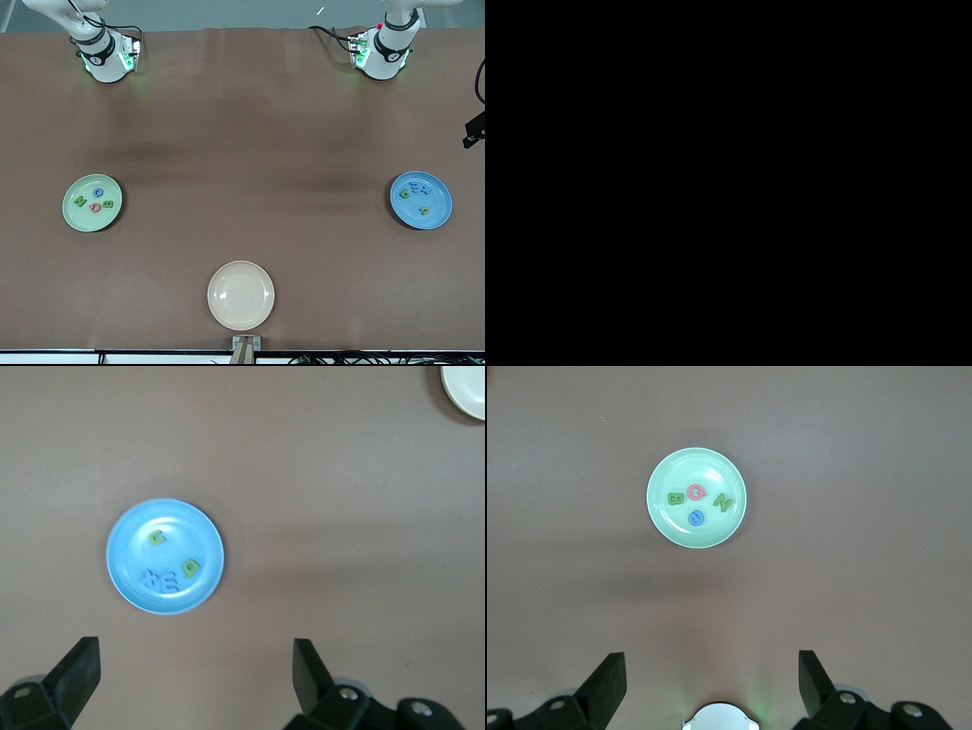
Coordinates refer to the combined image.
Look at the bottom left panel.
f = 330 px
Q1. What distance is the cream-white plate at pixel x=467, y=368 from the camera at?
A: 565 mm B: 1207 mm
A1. A

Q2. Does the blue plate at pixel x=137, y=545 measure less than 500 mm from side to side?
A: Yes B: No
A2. A

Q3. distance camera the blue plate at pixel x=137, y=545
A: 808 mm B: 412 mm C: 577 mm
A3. C

